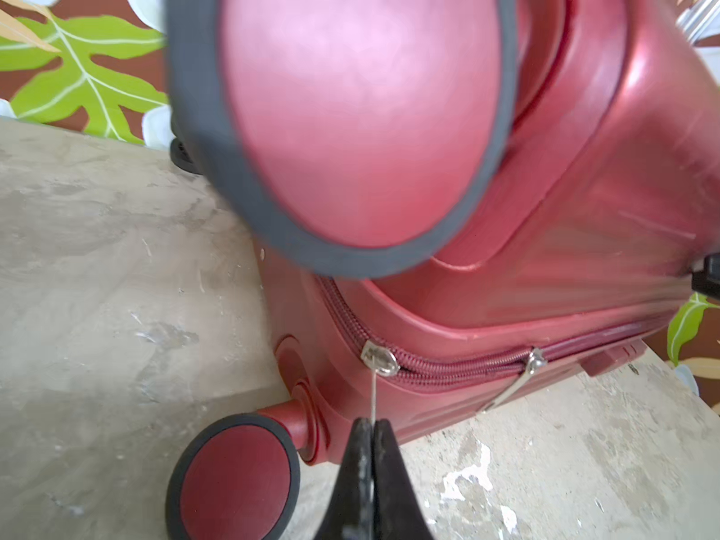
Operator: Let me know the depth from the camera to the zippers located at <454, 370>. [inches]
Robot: 5.3
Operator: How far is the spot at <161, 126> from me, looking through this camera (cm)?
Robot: 38.2
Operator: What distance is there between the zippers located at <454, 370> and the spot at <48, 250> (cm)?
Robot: 28.7
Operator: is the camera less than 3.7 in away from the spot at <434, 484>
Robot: No
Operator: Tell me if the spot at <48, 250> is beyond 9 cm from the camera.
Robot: Yes
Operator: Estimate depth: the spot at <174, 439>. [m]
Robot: 0.179
